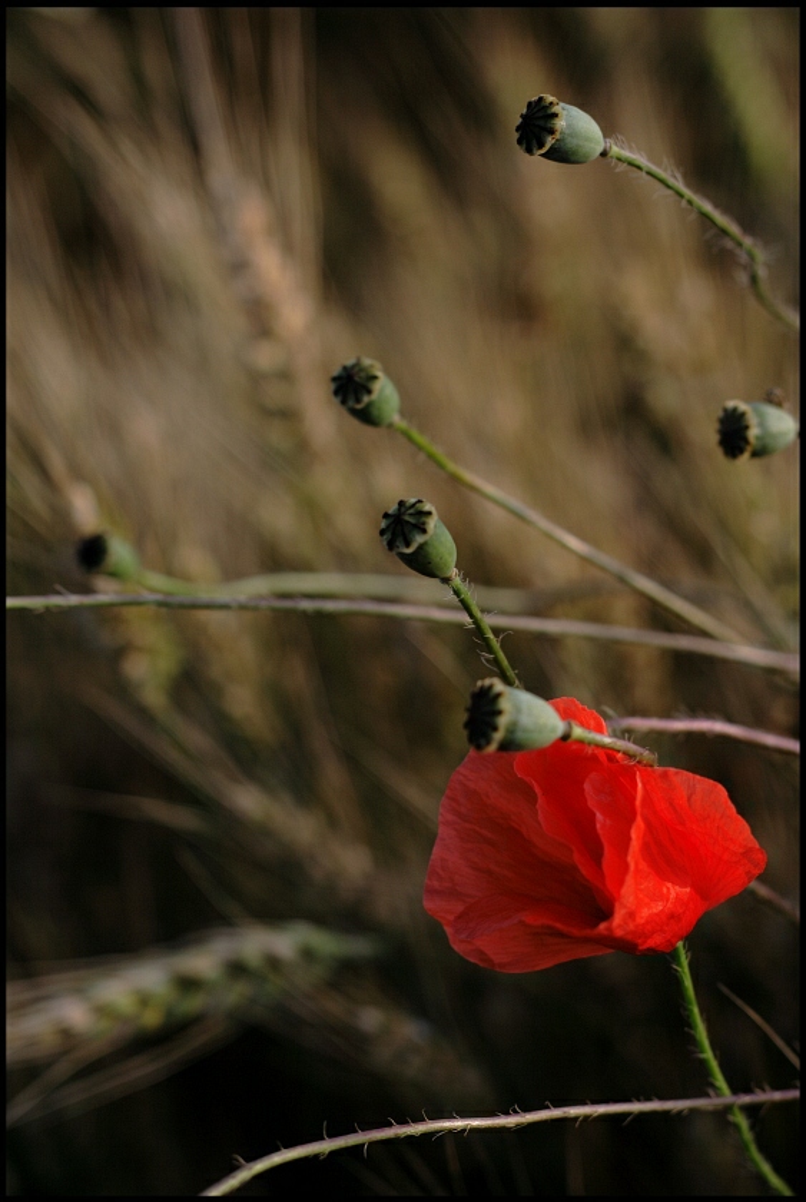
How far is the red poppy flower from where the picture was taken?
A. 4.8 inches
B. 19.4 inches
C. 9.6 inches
C

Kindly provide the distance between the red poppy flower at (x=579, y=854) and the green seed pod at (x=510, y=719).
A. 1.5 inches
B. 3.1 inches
A

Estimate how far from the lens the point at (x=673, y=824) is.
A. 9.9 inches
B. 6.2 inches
A

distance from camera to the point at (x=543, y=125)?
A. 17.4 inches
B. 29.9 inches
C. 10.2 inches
C

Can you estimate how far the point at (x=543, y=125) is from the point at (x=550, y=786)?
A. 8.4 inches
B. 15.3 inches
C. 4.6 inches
C

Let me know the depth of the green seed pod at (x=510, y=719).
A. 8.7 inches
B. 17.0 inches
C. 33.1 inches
A

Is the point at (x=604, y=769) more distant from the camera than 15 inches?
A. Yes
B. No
B

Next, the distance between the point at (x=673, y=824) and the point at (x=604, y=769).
0.6 inches

